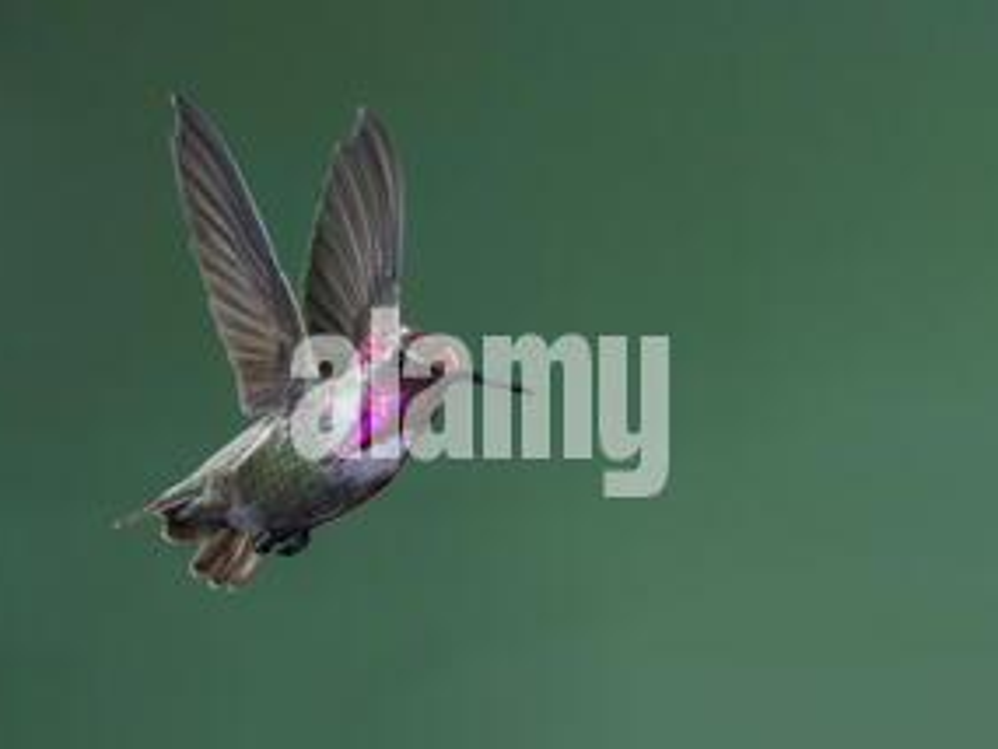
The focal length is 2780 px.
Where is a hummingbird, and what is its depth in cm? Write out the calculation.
Pixel: (271, 341)
Opposite edges: (285, 554), (362, 110)
Span in pixels = √((362 − 285)² + (554 − 110)²) = 451 px
Real span ≈ 9.8 cm
Distance = focal length × real span / span in pixels = 2780 × 9.8 / 451 = 60.4 cm
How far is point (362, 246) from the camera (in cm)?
59.2
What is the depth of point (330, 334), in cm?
61.1
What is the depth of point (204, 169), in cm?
60.1
